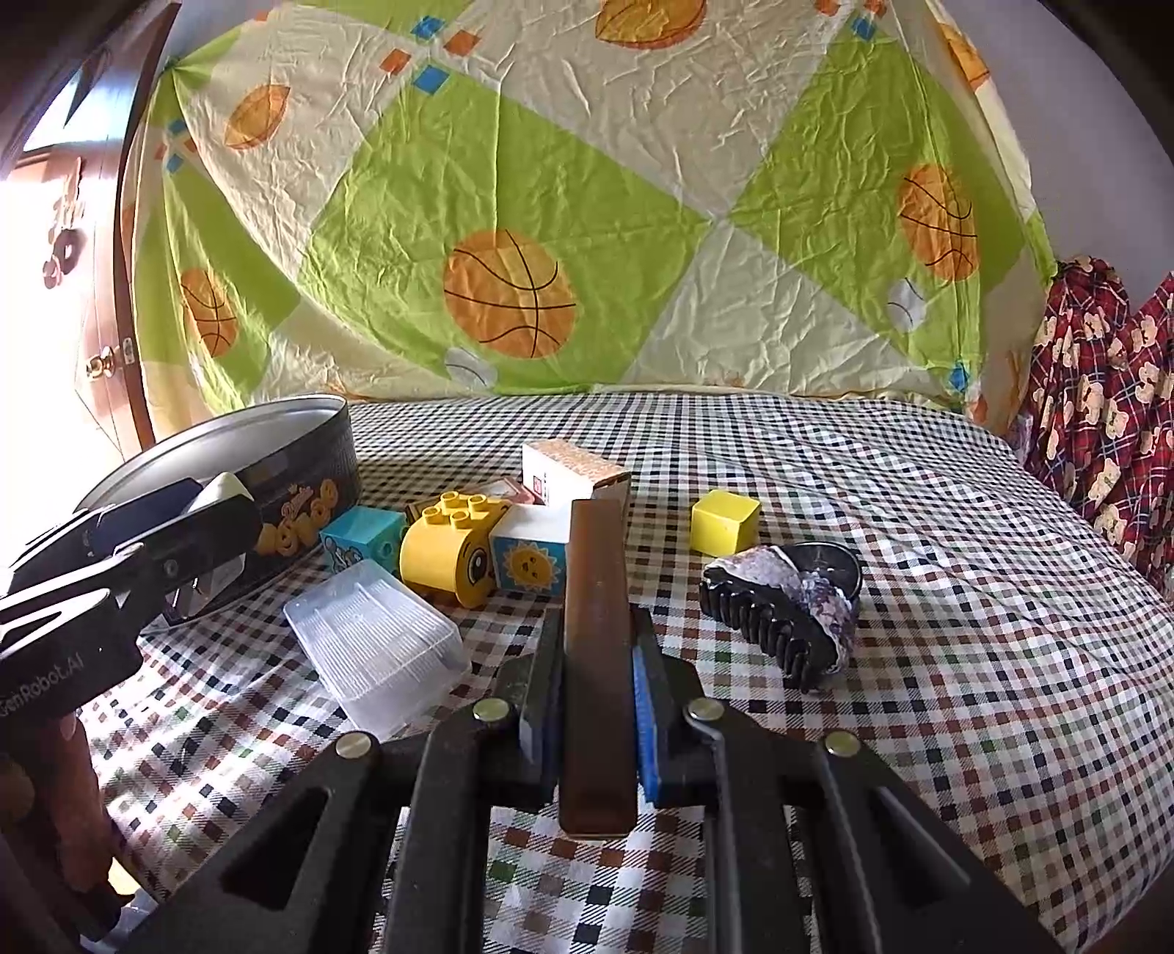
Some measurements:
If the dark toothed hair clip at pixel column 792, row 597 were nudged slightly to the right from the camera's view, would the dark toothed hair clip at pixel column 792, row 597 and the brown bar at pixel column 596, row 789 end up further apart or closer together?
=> further apart
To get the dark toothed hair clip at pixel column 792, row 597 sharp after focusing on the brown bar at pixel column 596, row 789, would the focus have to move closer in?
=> no
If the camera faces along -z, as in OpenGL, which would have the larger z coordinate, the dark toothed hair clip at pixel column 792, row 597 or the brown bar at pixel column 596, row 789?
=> the brown bar
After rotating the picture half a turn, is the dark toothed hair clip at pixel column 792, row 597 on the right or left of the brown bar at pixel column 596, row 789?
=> left
